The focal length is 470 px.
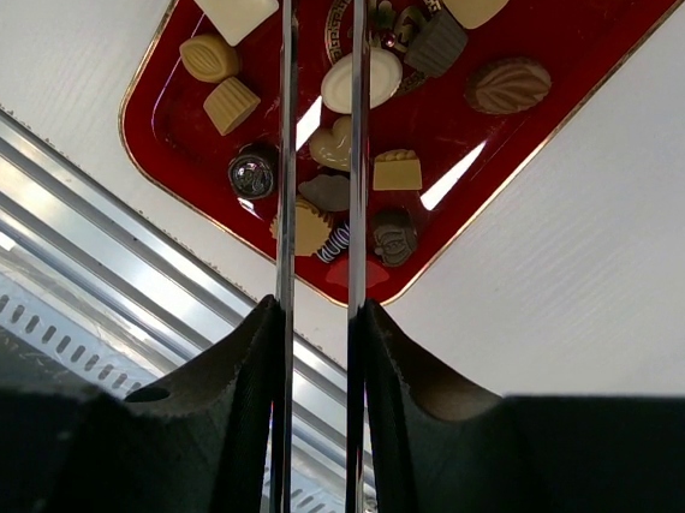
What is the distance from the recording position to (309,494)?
351 mm

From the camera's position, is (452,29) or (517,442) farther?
(452,29)

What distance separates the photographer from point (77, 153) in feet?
0.805

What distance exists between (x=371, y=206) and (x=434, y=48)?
0.080 m

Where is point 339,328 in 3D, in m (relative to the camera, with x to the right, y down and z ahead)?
(-0.002, 0.044, 0.287)

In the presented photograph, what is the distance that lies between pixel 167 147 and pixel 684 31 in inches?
9.62

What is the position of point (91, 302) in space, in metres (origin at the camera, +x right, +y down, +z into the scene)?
(-0.156, 0.028, 0.286)

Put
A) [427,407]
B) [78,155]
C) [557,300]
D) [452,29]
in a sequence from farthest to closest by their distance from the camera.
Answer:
1. [557,300]
2. [78,155]
3. [452,29]
4. [427,407]

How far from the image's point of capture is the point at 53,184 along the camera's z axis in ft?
0.832

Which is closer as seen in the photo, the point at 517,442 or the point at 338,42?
the point at 517,442

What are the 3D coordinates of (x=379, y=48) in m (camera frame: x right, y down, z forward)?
(0.016, -0.093, 0.209)

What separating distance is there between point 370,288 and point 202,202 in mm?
99

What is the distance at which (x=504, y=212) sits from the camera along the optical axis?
0.815ft

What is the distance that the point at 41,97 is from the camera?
0.233 meters

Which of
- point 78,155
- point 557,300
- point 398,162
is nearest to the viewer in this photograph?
point 398,162

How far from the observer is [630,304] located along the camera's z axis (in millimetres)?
269

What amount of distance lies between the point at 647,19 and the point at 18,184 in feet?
1.038

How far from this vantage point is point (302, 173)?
0.783ft

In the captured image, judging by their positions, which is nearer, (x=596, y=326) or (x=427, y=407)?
(x=427, y=407)

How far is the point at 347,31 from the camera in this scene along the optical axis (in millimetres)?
211

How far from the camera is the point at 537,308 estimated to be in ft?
0.897

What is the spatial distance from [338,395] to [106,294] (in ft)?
0.524

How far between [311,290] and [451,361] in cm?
9.8
